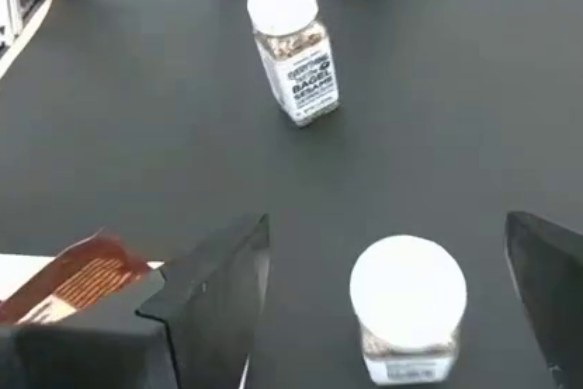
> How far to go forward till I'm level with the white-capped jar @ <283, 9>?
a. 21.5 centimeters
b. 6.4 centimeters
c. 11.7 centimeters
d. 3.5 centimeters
a
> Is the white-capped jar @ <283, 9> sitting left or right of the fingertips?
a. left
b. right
a
